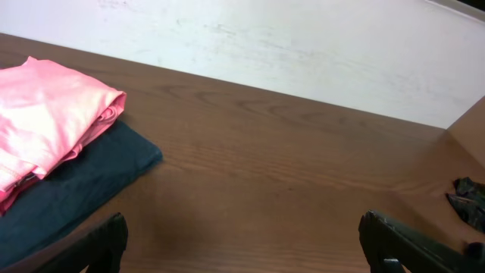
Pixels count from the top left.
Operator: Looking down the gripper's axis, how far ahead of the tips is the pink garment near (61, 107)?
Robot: 23.2 centimetres
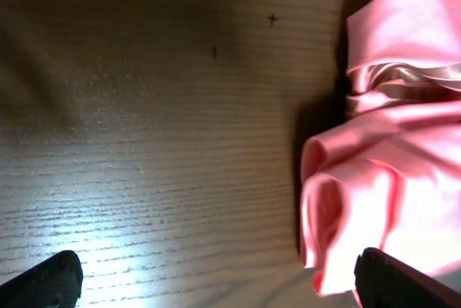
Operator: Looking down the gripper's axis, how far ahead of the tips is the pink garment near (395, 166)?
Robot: 8.3 centimetres
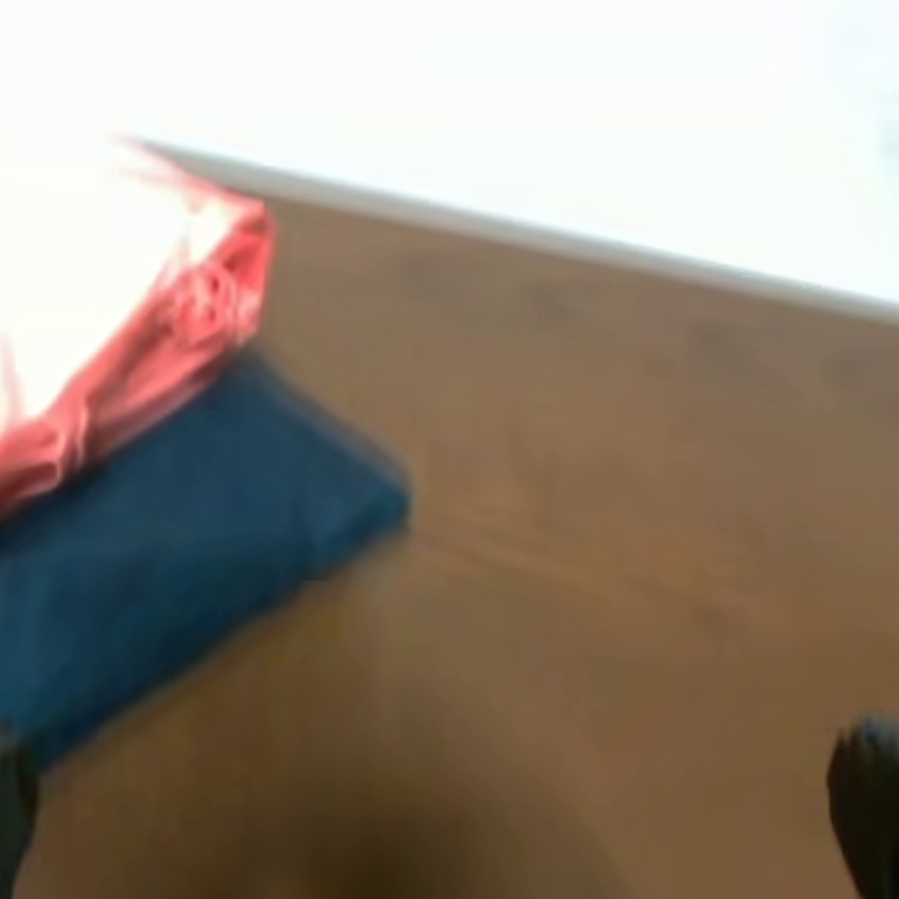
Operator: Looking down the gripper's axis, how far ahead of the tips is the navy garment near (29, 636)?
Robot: 11.5 centimetres
